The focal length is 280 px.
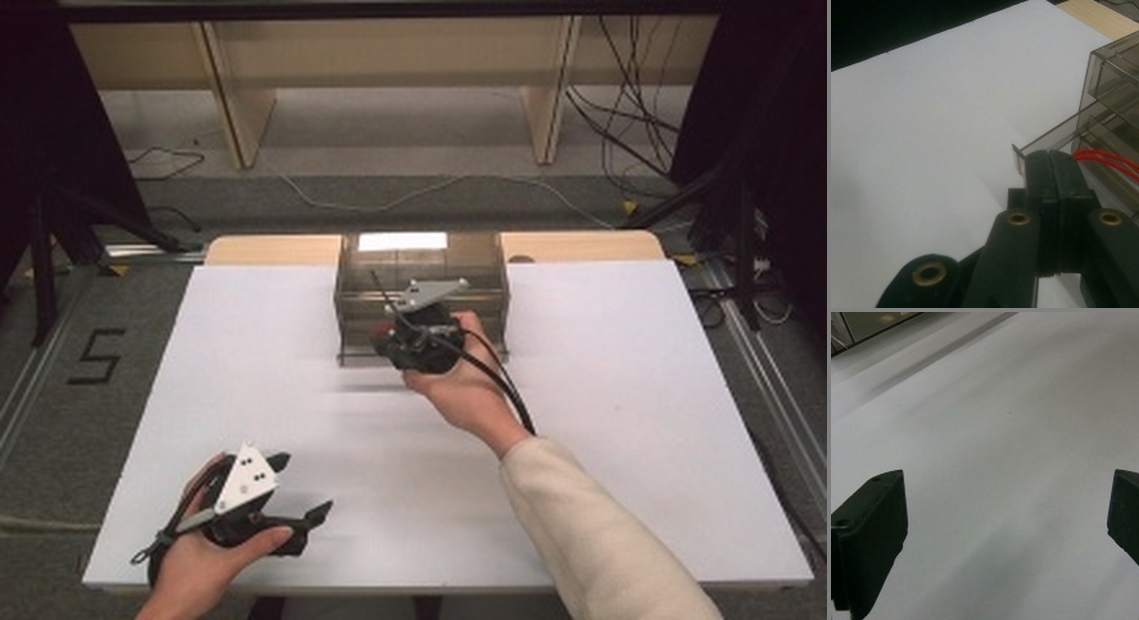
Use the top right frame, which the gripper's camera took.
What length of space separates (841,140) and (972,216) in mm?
157

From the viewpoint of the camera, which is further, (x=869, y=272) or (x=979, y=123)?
(x=979, y=123)

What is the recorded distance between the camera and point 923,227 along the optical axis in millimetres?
225

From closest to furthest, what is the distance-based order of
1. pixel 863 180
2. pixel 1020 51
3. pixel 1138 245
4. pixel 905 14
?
pixel 1138 245, pixel 863 180, pixel 1020 51, pixel 905 14

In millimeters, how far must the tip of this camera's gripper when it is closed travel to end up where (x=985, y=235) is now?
120

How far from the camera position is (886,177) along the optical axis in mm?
258

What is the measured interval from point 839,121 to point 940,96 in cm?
10.5

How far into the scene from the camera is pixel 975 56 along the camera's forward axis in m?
0.351

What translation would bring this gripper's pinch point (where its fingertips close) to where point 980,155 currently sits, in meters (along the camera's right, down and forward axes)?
(-0.027, -0.007, 0.150)

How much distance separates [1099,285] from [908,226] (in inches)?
7.40

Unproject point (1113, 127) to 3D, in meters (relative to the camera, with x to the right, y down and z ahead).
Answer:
(0.092, -0.019, 0.190)

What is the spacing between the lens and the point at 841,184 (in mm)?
259

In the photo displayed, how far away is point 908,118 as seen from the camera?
0.983 feet

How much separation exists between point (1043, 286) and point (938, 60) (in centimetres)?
28.2

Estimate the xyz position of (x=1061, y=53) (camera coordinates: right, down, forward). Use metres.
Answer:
(0.095, -0.126, 0.338)

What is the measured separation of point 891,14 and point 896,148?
0.709 feet

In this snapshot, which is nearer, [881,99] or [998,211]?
[998,211]

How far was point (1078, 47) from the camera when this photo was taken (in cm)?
34.3

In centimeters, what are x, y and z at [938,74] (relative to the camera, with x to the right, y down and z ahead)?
(-5.4, -9.3, 33.6)

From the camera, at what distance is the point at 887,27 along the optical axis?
0.394 metres

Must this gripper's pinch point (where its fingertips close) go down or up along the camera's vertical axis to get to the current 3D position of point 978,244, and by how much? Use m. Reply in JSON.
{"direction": "down", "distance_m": 0.059}

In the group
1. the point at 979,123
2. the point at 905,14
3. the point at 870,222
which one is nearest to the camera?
the point at 870,222

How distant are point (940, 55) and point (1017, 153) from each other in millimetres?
232

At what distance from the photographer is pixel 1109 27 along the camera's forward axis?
392 millimetres

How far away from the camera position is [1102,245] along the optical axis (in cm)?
5.9

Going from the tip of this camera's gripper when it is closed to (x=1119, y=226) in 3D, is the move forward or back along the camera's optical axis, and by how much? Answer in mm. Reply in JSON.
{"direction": "back", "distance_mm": 47}

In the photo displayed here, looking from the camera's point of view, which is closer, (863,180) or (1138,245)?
(1138,245)
